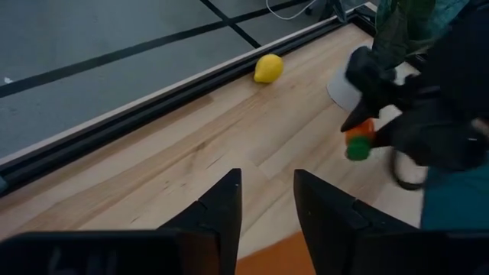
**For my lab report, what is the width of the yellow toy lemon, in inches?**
2 inches

